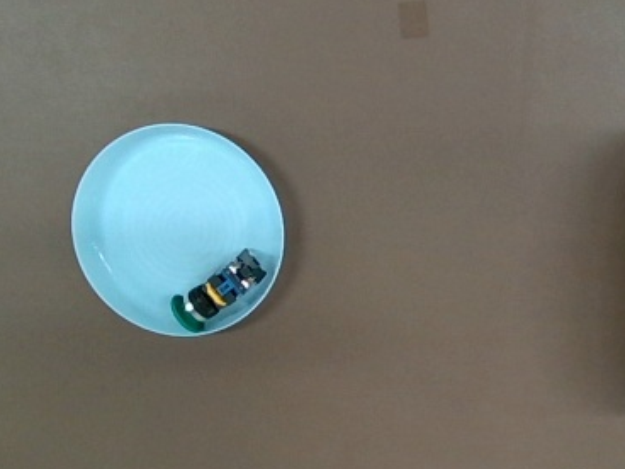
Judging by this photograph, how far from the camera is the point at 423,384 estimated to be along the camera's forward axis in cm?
58.8

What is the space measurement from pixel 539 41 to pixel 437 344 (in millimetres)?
274

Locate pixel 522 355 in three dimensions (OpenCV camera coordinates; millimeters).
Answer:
(187, 109, 568)

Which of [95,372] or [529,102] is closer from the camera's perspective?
[529,102]

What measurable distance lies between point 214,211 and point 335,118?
134 millimetres

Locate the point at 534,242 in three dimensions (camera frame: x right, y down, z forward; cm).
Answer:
(19.2, 0.7, 55.1)

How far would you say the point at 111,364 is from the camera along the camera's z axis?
0.637 m

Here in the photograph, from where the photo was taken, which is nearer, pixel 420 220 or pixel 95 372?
pixel 420 220

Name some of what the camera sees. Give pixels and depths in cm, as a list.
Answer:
- blue plate (143, 203): 60.5 cm

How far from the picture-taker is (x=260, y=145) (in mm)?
580

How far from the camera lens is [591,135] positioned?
1.733ft

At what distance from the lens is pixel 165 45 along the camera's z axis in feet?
1.902

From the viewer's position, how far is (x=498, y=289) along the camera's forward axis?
563 millimetres

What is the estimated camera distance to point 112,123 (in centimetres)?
59.9

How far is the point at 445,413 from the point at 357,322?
11.8cm

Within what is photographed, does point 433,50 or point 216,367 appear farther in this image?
point 216,367

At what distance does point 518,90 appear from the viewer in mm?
534

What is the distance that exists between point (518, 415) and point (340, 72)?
34.3 centimetres
